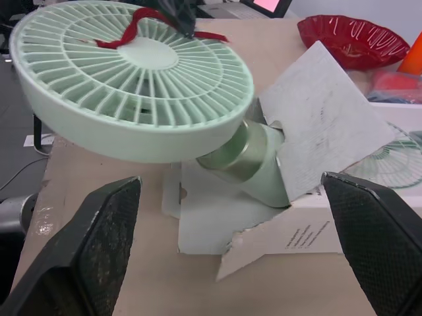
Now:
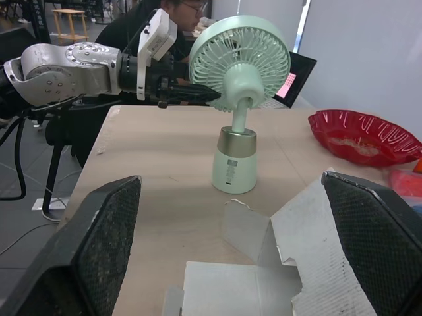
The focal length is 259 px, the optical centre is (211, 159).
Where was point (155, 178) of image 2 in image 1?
hidden
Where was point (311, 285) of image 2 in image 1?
[293, 135]
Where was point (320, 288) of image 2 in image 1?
[300, 134]
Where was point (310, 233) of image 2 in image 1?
[294, 97]
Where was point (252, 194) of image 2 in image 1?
hidden
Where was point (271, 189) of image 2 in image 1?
[260, 90]
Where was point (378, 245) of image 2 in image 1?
on the gripper
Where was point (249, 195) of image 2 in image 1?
hidden
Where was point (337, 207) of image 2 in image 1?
on the gripper
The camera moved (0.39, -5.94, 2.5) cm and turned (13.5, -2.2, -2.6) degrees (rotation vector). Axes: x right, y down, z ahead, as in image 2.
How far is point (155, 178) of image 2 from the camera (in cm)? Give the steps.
Match in image 1: hidden, so can't triangulate
Estimated depth ≈ 43.7 cm
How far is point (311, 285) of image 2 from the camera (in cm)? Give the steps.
Match in image 1: (293, 135)
Lens distortion: small
Without the rotation = (293, 135) rotated by (-13.5, 2.2, 2.6) degrees = (304, 201)
Disparity in y = 201 - 285 = -84 px
Pixels from centre = 201 - 159 = 42 px
Depth = (focal length × move down - pixels from centre × move ahead) / disparity = (259 × (-5.94) - 42 × 2.5) / (-84) = (-1538.46 - 105) / (-84) = -1643.46 / (-84) = 19.6 cm
